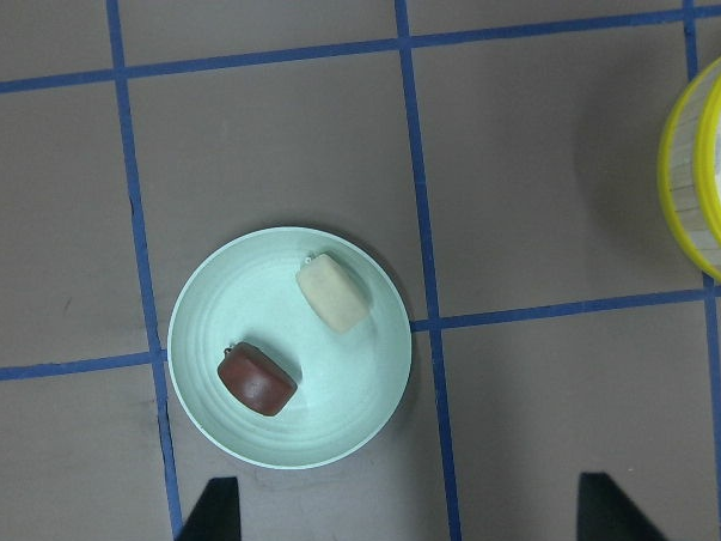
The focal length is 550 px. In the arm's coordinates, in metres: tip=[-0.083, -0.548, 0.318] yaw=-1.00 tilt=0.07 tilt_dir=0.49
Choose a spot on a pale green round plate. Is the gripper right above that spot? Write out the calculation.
Pale green round plate: at (243, 296)
Where the gripper would land: (374, 342)
Error right in the picture ~ -0.113 m
Error up in the picture ~ 0.042 m
Picture right, in the arm's axes = (cos(yaw), sin(yaw)) = (cos(-1.00), sin(-1.00)) = (0.540, -0.841)
Picture up, in the arm's axes = (-sin(yaw), cos(yaw)) = (0.841, 0.540)
Move = error right * picture right + error up * picture up = -0.113 * (0.540, -0.841) + 0.042 * (0.841, 0.540) = (-0.026, 0.118) m
Target = tip + move = (-0.083, -0.548) + (-0.026, 0.118) = (-0.109, -0.430) m
Length of the move = sqrt((-0.026)**2 + 0.118**2) = 0.121 m
Lined up (within 0.02 m)? 0.121 >= 0.02, so no
